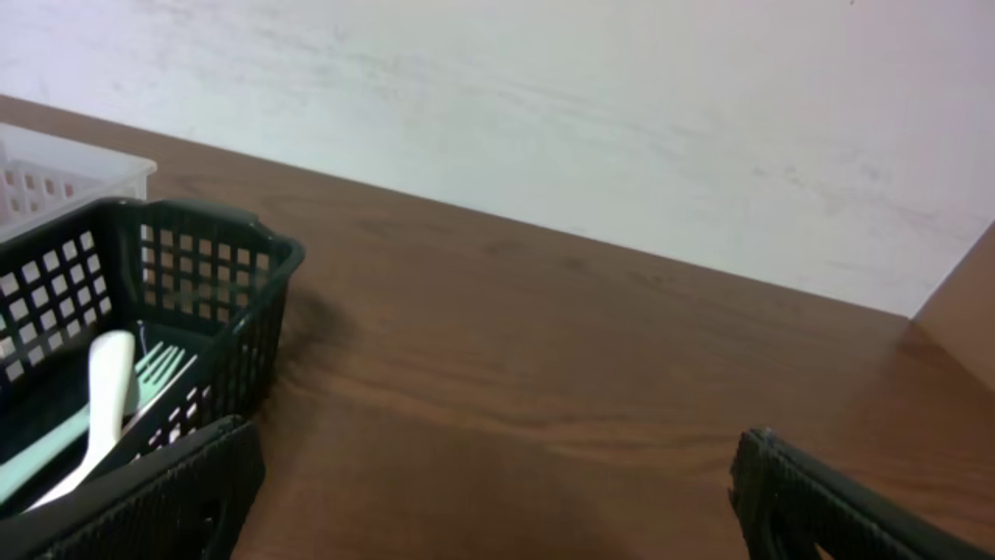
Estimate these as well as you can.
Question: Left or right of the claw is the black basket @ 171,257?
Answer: Horizontally, the black basket @ 171,257 is offset from the gripper to the left.

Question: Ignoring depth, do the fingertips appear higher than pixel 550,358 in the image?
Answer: No.

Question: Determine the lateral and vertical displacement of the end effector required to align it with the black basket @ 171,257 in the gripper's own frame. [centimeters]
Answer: The alignment correction needed for the black basket @ 171,257 in the gripper's own frame is 20.7 centimeters left and 5.0 centimeters down.

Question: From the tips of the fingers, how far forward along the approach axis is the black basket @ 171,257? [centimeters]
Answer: The fingertips would come level with the black basket @ 171,257 after a forward move of 22.3 centimeters.

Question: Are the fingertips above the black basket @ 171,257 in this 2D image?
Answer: No.

